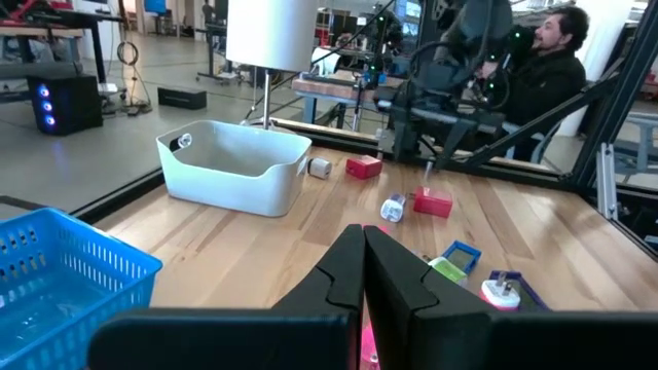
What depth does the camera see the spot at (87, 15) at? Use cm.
roughly 331.7 centimetres
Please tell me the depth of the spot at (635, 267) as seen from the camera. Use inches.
roughly 17.9 inches
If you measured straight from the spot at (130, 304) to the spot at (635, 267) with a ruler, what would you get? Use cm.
roughly 61.0 centimetres
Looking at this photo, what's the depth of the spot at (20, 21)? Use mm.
roughly 2855 millimetres
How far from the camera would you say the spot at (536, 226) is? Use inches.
roughly 21.4 inches
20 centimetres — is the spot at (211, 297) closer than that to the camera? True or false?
false
